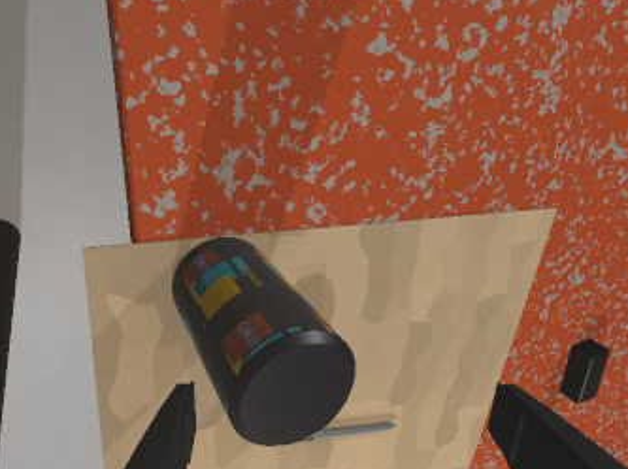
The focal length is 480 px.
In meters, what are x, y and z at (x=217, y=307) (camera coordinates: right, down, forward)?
(-0.050, 0.038, 0.240)

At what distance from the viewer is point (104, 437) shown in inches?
12.59

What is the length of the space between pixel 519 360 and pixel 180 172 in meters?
0.420

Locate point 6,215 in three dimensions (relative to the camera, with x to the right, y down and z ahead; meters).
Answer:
(-0.691, -0.042, 1.023)

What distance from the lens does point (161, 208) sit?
11.11 inches

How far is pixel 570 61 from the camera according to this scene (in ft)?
1.294

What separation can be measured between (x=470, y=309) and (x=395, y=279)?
10.3 cm

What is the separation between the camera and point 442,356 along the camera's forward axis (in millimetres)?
461

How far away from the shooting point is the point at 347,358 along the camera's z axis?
0.737ft

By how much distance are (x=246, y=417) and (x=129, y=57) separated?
189 millimetres

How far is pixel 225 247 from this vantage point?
11.33 inches

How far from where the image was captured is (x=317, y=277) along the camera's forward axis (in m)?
0.356

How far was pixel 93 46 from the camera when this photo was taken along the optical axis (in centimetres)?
99.6

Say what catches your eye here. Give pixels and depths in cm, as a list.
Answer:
- block [583, 370]: 55.3 cm
- can [261, 343]: 20.7 cm
- pen [353, 430]: 43.2 cm
